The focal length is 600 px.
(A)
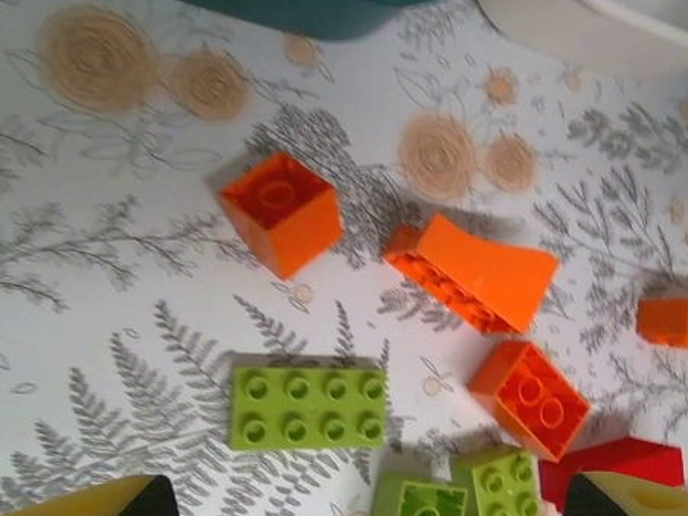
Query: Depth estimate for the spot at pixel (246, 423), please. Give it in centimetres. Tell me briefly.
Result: I'd estimate 21.9 cm.
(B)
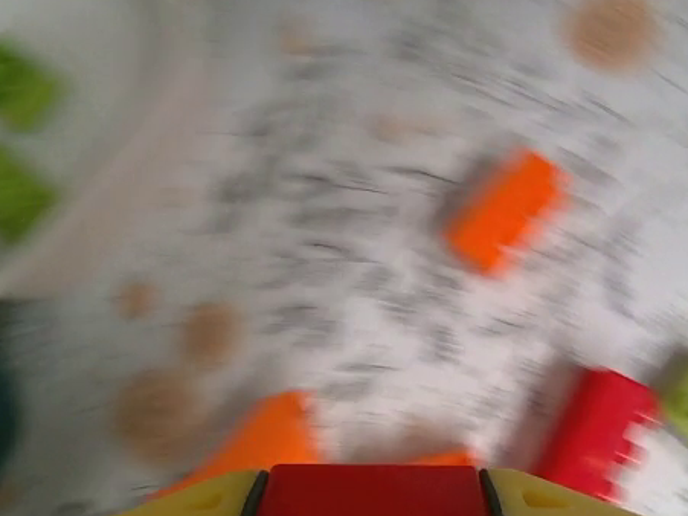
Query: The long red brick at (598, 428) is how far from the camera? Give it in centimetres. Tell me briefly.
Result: It's 20.3 cm away.
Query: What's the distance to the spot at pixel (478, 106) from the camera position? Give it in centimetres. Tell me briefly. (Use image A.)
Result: 28.9 cm, roughly.
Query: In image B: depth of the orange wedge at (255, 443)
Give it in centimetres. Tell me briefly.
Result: The depth is 21.7 cm.
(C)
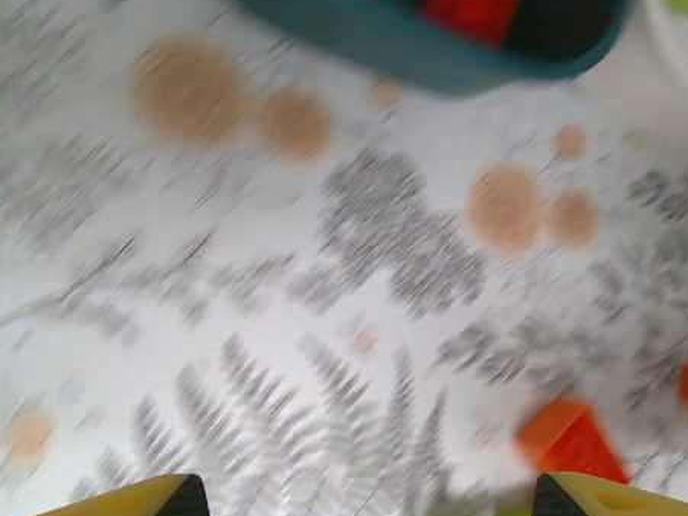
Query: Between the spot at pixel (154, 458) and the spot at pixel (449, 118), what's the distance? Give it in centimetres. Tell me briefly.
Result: Just about 18.4 cm.
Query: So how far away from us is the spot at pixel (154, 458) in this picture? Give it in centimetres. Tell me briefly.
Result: Maybe 20.8 cm.
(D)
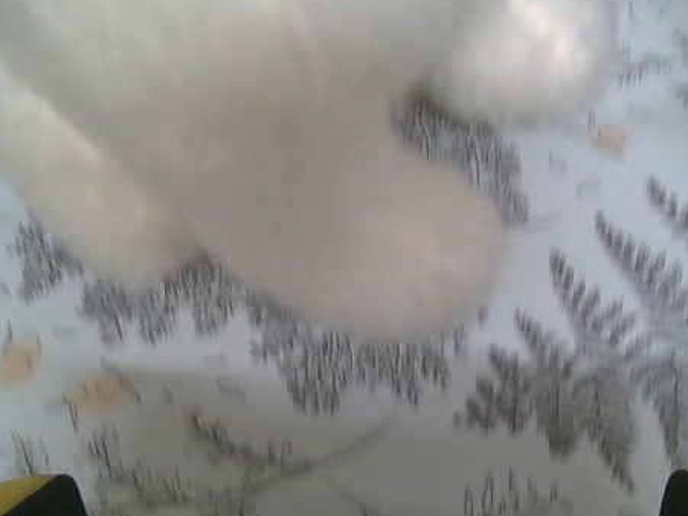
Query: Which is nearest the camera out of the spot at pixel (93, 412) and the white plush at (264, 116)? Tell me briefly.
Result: The white plush at (264, 116) is closest.
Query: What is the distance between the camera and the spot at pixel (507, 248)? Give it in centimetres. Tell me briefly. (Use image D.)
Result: It's about 16.1 cm away.
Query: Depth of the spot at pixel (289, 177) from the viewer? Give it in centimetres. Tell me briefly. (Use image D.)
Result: About 10.9 cm from the camera.
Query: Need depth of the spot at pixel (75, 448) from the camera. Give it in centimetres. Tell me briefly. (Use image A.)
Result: It's 20.8 cm away.
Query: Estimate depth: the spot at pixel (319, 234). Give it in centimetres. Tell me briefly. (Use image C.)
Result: Roughly 23.8 cm from the viewpoint.
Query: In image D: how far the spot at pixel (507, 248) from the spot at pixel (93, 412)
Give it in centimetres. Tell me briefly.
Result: Roughly 11.7 cm in a straight line.
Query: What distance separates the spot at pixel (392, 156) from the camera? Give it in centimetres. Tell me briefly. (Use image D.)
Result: About 12.5 cm.
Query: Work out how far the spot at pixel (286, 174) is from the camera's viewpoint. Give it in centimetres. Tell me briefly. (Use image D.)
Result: It's roughly 10.9 cm from the lens.
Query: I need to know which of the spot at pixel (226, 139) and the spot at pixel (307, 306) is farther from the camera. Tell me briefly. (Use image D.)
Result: It's the spot at pixel (307, 306).
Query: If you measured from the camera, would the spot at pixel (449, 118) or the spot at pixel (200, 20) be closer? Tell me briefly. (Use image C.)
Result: The spot at pixel (200, 20) sits closer.
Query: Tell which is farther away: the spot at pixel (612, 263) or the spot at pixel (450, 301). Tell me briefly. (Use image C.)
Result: The spot at pixel (612, 263), it's more distant.
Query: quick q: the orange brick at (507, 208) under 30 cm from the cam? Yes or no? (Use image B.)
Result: yes
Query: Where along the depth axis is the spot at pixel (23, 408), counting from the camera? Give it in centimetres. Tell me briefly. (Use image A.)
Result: I'd say 20.3 cm.
